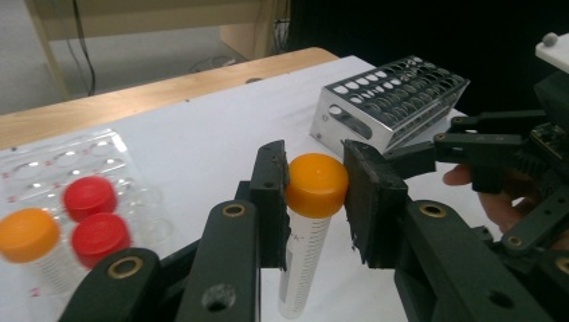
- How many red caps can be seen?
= Two red caps.
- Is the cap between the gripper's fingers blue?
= No, the cap between the fingers is orange.
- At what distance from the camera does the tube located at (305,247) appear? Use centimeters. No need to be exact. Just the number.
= 12
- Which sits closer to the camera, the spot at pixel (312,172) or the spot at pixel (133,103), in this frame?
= spot at pixel (312,172)
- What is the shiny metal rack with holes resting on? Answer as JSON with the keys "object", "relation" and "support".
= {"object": "metal rack", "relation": "on", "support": "white tabletop"}
